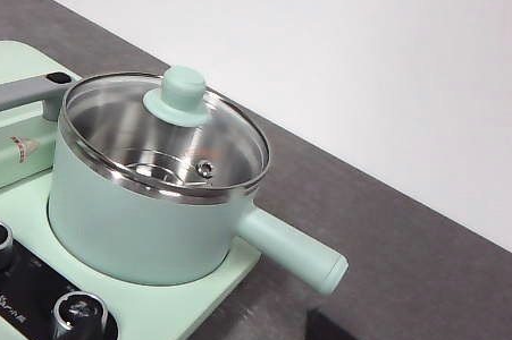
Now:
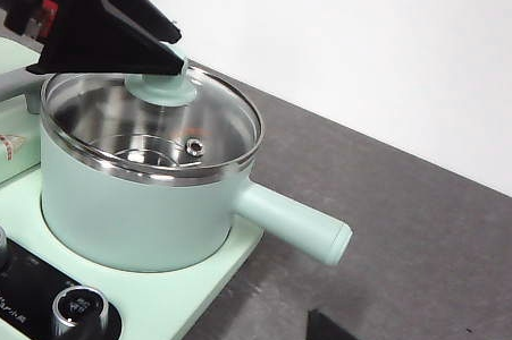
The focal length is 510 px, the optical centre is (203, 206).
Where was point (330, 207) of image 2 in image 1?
[324, 239]
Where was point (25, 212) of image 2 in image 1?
[32, 214]
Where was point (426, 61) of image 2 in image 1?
[426, 107]
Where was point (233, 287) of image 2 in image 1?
[225, 307]
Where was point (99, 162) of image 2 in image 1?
[111, 172]
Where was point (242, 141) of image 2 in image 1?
[249, 166]
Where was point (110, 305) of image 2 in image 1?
[109, 313]
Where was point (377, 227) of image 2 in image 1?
[368, 262]
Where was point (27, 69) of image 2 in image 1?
[48, 77]
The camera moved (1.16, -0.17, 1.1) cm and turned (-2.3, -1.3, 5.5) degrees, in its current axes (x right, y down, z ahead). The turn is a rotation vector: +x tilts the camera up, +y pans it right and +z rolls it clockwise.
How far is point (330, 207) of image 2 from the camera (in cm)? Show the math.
Same point in image 1: (324, 239)
Lens distortion: small
With the camera's turn undone = (324, 239) rotated by (2.3, 1.3, -5.5) degrees = (338, 206)
Shift in x = 338 − 330 = 8 px, too small to triangulate
Depth ≈ 58.7 cm
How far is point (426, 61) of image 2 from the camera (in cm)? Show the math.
Same point in image 1: (426, 107)
Lens distortion: small
With the camera's turn undone = (426, 107) rotated by (2.3, 1.3, -5.5) degrees = (430, 63)
Shift in x = 430 − 426 = 4 px, too small to triangulate
Depth ≈ 68.0 cm
